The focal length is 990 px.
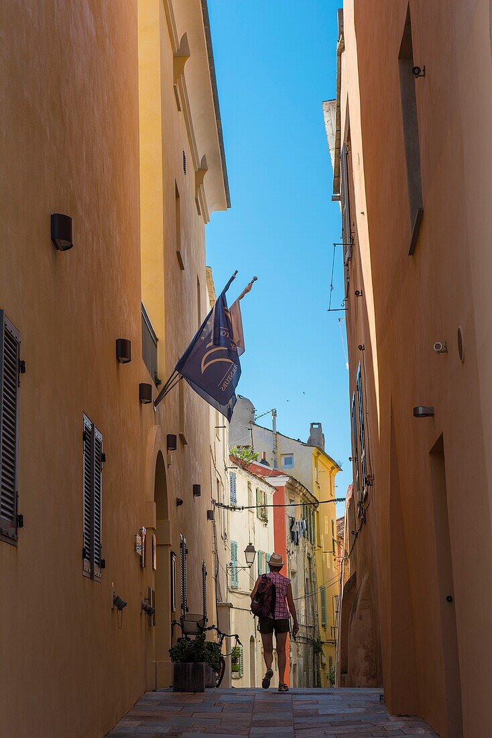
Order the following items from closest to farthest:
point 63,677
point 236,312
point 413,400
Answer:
point 63,677
point 413,400
point 236,312

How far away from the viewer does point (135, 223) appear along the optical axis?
12.1 metres

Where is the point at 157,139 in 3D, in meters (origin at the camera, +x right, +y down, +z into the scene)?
(-1.34, -3.48, 15.05)

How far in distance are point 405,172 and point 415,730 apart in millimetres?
4169

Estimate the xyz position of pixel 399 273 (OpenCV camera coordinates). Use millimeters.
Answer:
(1268, -791, 8234)

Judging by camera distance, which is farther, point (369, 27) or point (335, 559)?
point (335, 559)

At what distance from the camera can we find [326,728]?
8141 millimetres

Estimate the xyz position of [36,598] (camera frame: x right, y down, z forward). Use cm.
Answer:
(-119, 130, 564)

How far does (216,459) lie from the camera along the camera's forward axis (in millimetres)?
28766

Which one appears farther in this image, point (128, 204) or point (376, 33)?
point (128, 204)

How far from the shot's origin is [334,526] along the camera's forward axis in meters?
64.8

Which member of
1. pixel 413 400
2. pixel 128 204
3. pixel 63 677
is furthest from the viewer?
pixel 128 204

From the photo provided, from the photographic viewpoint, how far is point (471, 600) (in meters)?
5.51

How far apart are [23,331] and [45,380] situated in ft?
2.18

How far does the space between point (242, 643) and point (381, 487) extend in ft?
100

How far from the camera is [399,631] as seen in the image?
28.5ft

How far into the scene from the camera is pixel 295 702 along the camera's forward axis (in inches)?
409

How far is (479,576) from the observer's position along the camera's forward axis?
204 inches

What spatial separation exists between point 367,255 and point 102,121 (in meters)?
4.18

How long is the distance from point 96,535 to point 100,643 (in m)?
0.90

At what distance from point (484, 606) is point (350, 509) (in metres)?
17.0

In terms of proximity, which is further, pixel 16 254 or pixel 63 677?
pixel 63 677

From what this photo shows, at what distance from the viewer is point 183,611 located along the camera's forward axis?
16.6 meters
